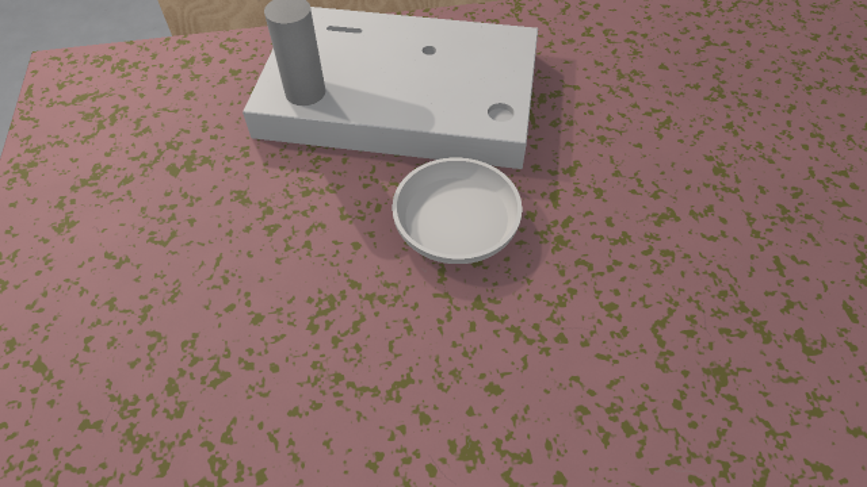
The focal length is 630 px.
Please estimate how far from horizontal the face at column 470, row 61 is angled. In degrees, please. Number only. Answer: 0
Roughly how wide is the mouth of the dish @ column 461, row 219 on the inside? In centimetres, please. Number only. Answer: 5.9
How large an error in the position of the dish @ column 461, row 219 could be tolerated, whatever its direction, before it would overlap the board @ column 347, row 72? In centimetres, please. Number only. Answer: 0.8
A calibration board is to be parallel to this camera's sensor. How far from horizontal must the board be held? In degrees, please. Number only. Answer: 35
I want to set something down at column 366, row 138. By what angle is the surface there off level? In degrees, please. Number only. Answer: 90
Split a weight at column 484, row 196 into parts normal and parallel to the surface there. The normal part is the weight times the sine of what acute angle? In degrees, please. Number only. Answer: 90
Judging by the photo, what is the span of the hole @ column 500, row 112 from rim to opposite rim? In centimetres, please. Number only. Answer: 1.4
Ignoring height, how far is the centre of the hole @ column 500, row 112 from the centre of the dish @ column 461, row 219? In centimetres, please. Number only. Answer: 6.2
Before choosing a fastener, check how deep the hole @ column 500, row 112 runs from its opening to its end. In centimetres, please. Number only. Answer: 0.4
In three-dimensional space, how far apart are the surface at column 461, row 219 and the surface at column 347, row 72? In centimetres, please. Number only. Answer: 11.1
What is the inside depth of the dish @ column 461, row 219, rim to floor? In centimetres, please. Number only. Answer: 0.9
